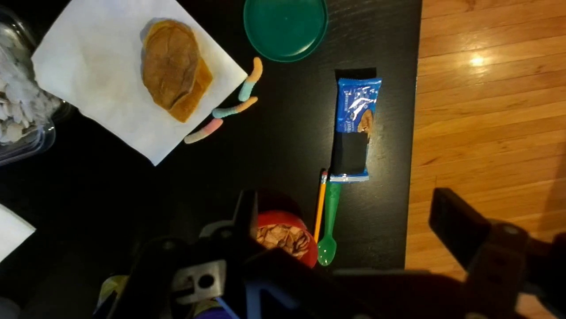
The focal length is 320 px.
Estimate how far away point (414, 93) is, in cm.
41.0
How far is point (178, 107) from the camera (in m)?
0.378
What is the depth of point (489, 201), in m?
1.653
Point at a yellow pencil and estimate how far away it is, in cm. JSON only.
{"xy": [325, 174], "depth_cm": 44.7}
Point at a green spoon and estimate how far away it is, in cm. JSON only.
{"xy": [327, 244], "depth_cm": 51.2}
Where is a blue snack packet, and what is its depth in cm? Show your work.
Location: (358, 91)
Opposite edges: (351, 182), (359, 80)
Apparent size = √((359 - 351)² + (182 - 80)²) = 102 px
Physical size ≈ 13.1 cm
Distance = focal length × physical size / apparent size = 320 × 13.1 / 102 = 41.1 cm
